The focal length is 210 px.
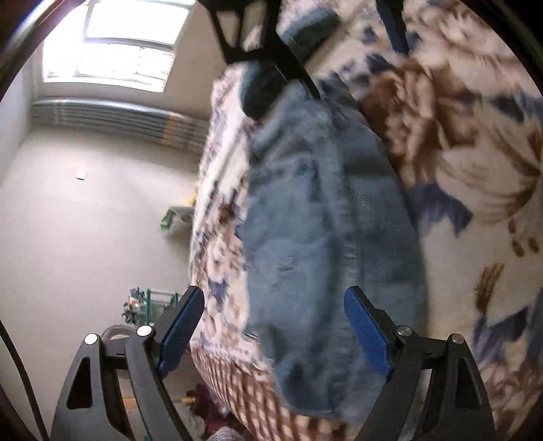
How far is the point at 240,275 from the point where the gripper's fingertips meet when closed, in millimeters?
221

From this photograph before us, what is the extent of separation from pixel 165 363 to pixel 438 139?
0.216 metres

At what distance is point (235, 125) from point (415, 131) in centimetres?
58.4

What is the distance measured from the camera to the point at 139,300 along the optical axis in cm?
130.0

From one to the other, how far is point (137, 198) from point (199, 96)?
3.847 ft

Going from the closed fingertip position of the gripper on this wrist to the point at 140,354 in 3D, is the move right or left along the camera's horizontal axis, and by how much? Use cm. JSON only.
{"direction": "left", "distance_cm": 4.6}

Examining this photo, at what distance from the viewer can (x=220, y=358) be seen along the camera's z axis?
38.9cm

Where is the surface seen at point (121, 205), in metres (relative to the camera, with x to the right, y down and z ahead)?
(-1.414, -0.241, 1.611)

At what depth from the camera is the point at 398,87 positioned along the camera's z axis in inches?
5.48

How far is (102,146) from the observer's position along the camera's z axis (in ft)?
5.263

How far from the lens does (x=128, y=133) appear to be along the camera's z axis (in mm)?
1740

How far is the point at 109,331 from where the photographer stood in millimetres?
1165

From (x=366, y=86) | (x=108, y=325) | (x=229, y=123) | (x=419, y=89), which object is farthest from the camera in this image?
(x=108, y=325)

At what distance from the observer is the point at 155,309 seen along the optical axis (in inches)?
51.73

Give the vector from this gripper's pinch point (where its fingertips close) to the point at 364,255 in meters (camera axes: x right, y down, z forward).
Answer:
(0.069, -0.017, 0.010)

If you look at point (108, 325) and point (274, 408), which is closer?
point (274, 408)

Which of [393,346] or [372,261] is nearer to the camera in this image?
[393,346]

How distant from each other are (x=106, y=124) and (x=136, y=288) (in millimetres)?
1780

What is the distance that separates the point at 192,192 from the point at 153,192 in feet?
1.429

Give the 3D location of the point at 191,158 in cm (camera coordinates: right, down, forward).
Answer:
(-92.1, -84.6, 222.3)

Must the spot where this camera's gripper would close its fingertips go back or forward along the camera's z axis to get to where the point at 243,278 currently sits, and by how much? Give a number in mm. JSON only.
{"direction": "forward", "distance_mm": 197}

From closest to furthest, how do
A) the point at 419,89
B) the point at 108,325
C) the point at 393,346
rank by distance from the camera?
the point at 393,346
the point at 419,89
the point at 108,325

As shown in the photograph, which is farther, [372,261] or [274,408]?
[274,408]

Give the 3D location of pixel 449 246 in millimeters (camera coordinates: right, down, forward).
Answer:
(120, 10, 101)

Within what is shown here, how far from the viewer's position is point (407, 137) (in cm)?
13.5

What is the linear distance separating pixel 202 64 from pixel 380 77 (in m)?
1.854

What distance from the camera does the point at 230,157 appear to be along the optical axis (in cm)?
55.1
